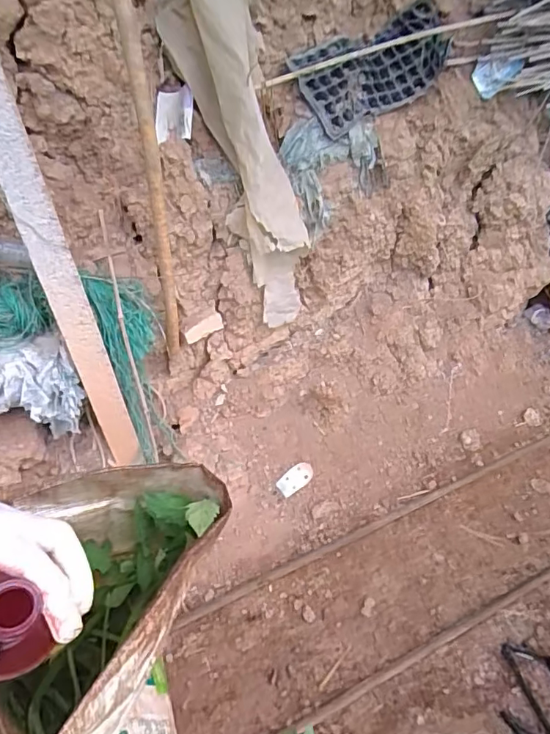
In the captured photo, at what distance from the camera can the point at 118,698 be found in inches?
11.82

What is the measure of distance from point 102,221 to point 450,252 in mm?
1000

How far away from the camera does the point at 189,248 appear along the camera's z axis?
4.122 ft

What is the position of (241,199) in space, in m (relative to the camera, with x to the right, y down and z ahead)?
(-0.082, -0.414, 1.255)

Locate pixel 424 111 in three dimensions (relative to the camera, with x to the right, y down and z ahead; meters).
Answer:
(0.412, -0.701, 1.390)

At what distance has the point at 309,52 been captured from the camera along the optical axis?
1.336 meters

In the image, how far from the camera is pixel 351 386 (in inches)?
59.62

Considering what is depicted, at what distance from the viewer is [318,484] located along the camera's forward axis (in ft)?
4.700

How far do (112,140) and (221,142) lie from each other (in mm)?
256

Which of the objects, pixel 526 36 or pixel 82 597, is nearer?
pixel 82 597

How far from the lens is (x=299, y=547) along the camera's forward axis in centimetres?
132.2

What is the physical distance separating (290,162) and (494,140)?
2.035ft

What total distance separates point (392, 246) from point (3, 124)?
40.44 inches

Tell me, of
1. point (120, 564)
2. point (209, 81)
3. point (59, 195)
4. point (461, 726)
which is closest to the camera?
point (120, 564)

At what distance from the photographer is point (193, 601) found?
1230mm

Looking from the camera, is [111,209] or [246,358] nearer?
[111,209]

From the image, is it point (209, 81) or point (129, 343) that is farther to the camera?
point (209, 81)

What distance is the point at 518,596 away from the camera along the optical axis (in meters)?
1.195

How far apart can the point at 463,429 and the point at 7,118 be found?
53.80 inches

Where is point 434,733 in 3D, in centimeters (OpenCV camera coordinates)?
(31.5, 72.3, 101.4)

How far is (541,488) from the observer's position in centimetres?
140.6

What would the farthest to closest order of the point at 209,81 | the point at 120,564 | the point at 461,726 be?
the point at 209,81 > the point at 461,726 > the point at 120,564

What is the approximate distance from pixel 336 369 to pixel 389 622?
2.197 feet
